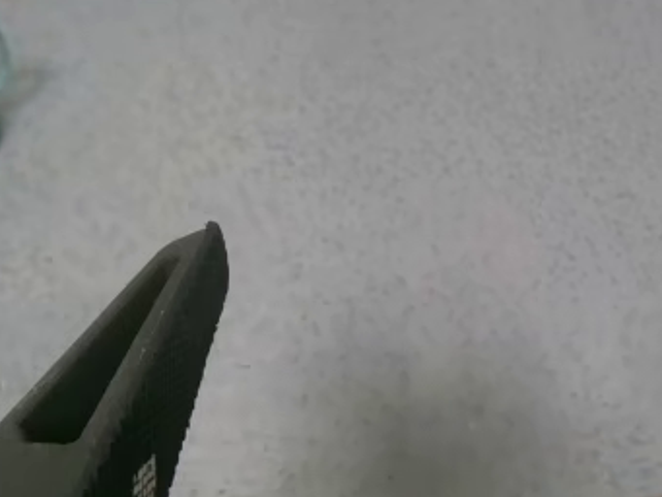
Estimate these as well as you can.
Depth comparison of the spot at pixel (499, 251) and the spot at pixel (455, 55): the farther is the spot at pixel (455, 55).
The vector from the spot at pixel (350, 165) to the spot at pixel (558, 204) has a length of 6.6 inches.
The estimated depth of the spot at pixel (519, 292) from the camera is 17.3 inches.
From the lens, the spot at pixel (350, 165) is about 20.0 inches away.
Straight-line distance, the spot at pixel (455, 55) to the spot at pixel (519, 292): 9.9 inches.
